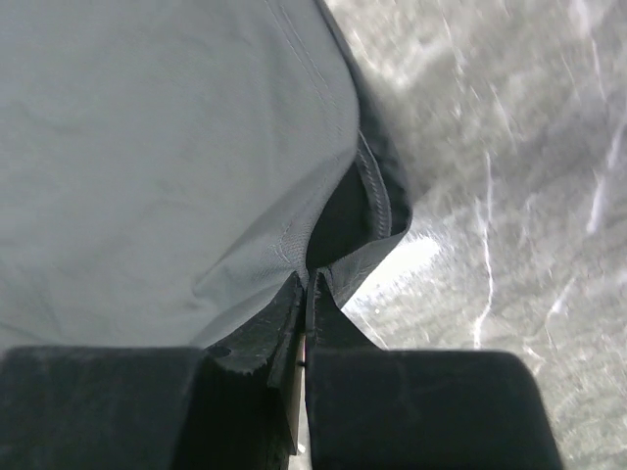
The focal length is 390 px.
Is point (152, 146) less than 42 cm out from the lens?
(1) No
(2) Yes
2
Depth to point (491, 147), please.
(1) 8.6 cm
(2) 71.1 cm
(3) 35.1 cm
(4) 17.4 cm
4
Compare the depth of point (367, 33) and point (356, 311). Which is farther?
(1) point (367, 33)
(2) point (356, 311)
2
